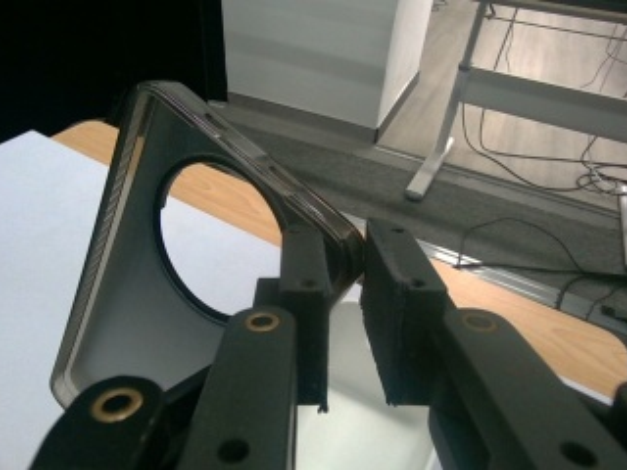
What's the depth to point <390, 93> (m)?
1.901 m

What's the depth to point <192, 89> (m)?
1.497 m

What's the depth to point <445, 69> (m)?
2.622 m

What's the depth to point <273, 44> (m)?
1.812 m

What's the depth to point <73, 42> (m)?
1.291 m

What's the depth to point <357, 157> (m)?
1.799 m

